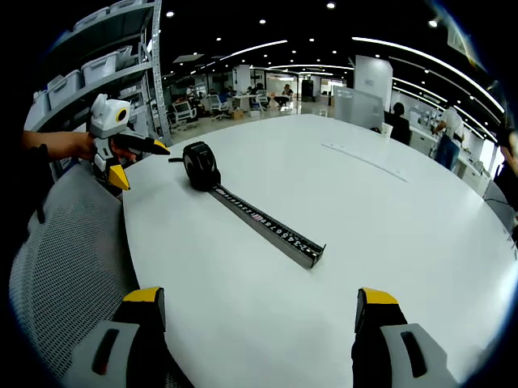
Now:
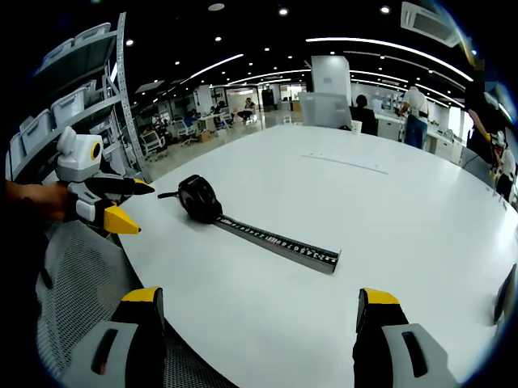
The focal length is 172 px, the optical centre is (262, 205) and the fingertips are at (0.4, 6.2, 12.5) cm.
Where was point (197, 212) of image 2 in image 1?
[196, 178]
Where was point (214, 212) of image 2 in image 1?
[212, 181]
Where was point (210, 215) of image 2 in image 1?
[208, 183]
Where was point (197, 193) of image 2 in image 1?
[197, 159]
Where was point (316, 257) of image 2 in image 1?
[296, 246]
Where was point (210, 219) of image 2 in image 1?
[206, 187]
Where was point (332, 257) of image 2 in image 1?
[314, 250]
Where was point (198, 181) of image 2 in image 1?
[201, 147]
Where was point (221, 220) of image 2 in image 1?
[216, 189]
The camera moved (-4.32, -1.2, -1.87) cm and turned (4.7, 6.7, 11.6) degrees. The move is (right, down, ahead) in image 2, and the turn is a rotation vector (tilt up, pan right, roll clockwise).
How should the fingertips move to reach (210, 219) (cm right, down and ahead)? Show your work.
Same point in image 1: (206, 187)
Lens distortion: small
Corrected for the turn = (206, 187) rotated by (-4.7, -6.7, -11.6) degrees = (182, 215)
Shift in x = 182 - 210 = -28 px
Pixels from centre = 182 - 262 = -80 px
Depth = (focal length * move right - pixels from centre * move ahead) / shift = (172 * (-4.32) - (-80) * (-1.87)) / (-28) = (-743.04 - 149.6) / (-28) = -892.64 / (-28) = 31.9 cm
Right of the camera ~ -10.0 cm
Down from the camera ~ 2.6 cm
From the fingertips = (right, down, depth) - fingertips = (-10.0, 2.6, 31.9) - (0.4, 6.2, 12.5) = (-10.4, -3.6, 19.4) cm
Between the fingers? no
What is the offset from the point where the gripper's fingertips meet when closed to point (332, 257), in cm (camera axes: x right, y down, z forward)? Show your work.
Same point in image 1: (314, 250)
Lens distortion: too large to triangulate
Depth by eye ~ 20.7 cm
Right of the camera ~ 9.3 cm
Down from the camera ~ 6.9 cm
From the fingertips = (right, down, depth) - fingertips = (9.3, 6.9, 20.7) - (0.4, 6.2, 12.5) = (8.9, 0.7, 8.2) cm
Between the fingers? no
